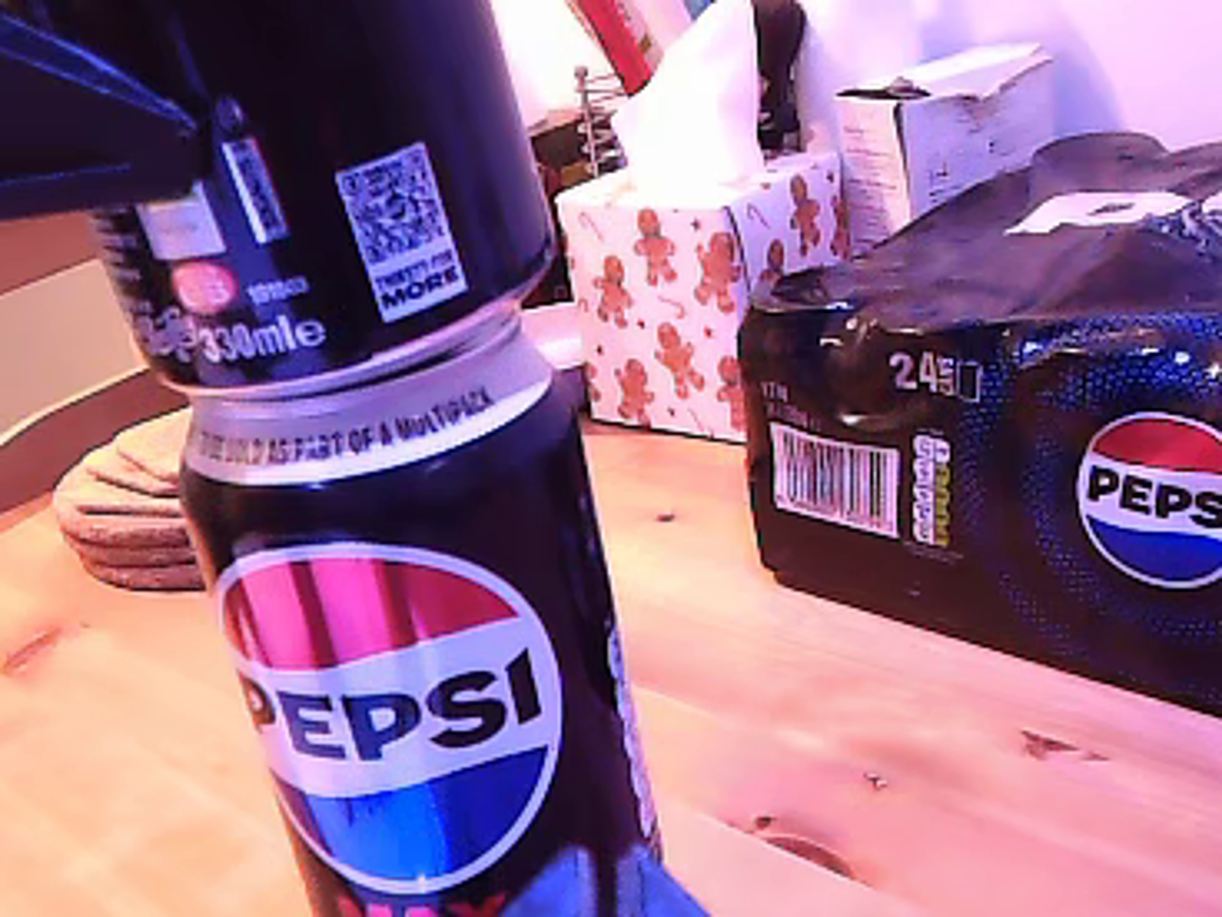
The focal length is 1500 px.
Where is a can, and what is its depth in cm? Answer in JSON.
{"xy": [400, 546], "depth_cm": 21.7}
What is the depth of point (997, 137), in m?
0.721
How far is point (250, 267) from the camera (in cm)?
20.3
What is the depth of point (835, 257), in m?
0.759
